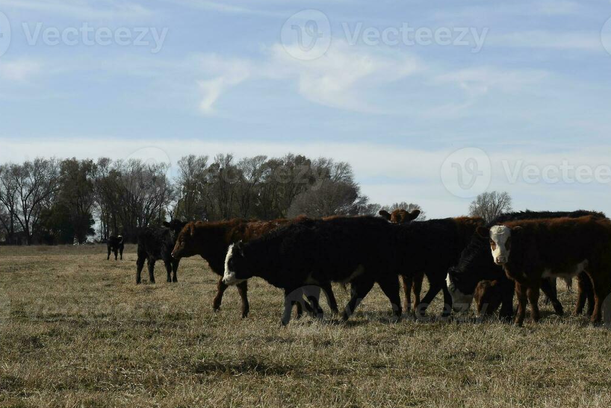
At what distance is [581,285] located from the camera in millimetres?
13786

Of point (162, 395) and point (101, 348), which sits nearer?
point (162, 395)

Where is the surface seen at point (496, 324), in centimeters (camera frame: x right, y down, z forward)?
(299, 189, 1210)

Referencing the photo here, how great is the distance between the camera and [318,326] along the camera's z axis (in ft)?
39.3

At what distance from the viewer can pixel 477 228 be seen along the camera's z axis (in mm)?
12935

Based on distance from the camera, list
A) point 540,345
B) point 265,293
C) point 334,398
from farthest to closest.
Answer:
point 265,293
point 540,345
point 334,398

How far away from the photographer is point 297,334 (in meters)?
11.2

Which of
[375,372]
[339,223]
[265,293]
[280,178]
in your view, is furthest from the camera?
[280,178]

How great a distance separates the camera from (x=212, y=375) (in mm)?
8242

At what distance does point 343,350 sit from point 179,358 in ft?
6.52

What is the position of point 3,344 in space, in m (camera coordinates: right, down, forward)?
(-4.10, 1.91, 10.84)

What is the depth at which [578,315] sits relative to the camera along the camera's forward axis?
13.6 metres

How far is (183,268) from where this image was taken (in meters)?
32.0

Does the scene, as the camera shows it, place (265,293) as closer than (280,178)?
Yes

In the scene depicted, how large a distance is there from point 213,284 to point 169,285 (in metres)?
1.31

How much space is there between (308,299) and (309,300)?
0.07 metres

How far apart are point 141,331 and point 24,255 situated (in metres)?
46.1

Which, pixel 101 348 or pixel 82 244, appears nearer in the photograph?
pixel 101 348

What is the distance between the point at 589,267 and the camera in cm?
1250

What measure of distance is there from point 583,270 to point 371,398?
6897 mm

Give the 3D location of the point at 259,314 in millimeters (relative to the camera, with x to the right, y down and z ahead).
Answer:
(-835, 2023, 14388)

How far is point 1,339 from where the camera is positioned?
11181 millimetres

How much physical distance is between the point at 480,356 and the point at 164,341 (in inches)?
168
